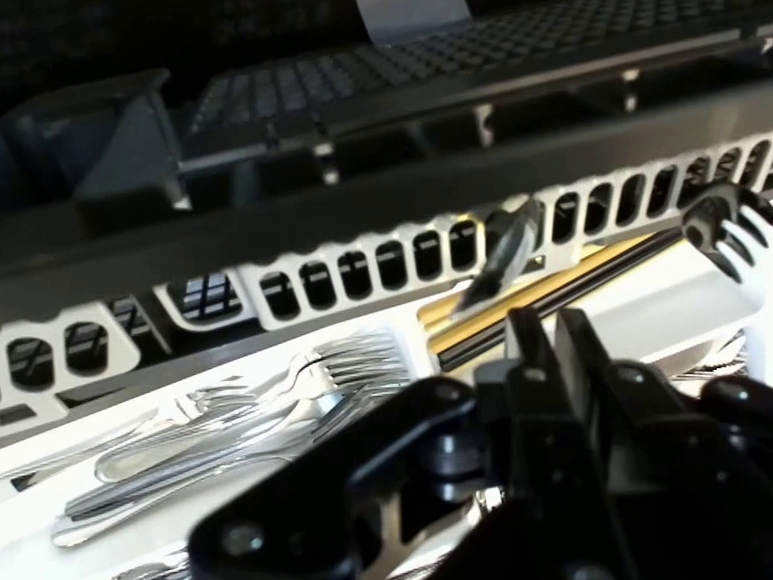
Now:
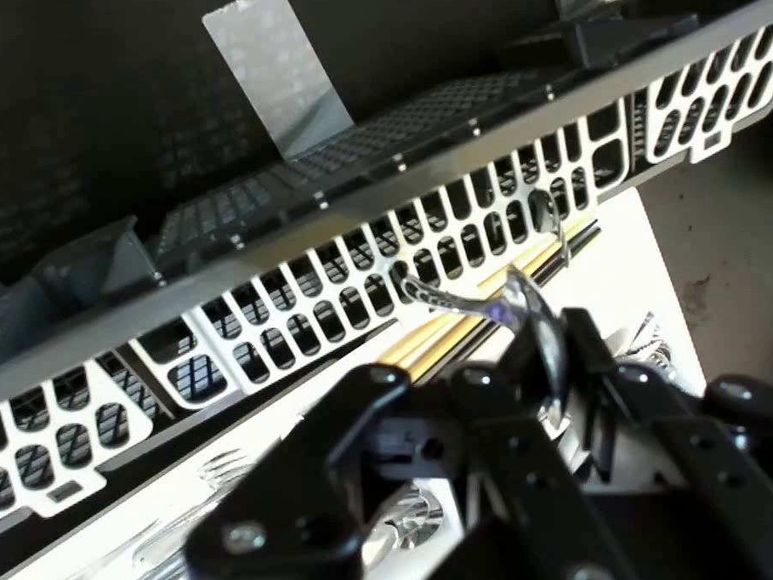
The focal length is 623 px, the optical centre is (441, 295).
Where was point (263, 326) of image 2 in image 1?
[307, 257]
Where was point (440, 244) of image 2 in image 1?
[560, 199]
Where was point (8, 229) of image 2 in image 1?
[10, 49]
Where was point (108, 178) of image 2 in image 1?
[146, 13]
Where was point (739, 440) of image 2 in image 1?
on the gripper
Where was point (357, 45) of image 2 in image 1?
out of view
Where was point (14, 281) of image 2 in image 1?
[7, 118]
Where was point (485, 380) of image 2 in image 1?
on the gripper
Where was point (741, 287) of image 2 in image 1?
out of view
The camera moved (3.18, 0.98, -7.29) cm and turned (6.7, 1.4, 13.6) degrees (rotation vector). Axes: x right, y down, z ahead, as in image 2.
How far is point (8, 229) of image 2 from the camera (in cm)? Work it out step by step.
Match in image 1: (10, 49)
Lens distortion: small
Corrected for the turn = (10, 49) rotated by (-6.7, -1.4, -13.6) degrees = (-37, 233)
Disparity in x = -37 - 8 = -45 px
Pixels from centre = -37 - 441 = -478 px
Depth = (focal length × move right - pixels from centre × move ahead) / disparity = (623 × 3.18 - (-478) × (-7.29)) / (-45) = (1981.14 - 3484.62) / (-45) = -1503.48 / (-45) = 33.4 cm
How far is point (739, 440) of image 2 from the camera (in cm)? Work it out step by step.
Match in image 1: it moves with the camera, so can't triangulate
Depth ≈ 11.3 cm
